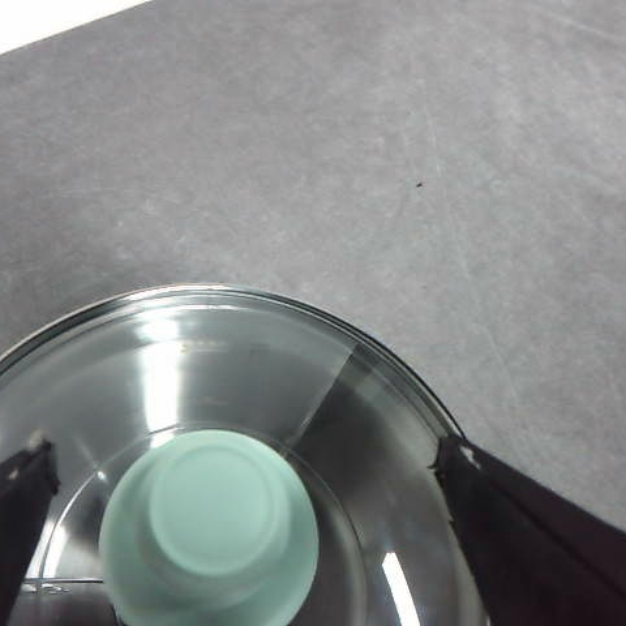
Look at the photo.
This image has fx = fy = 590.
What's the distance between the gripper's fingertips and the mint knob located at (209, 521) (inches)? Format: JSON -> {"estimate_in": 0.6}
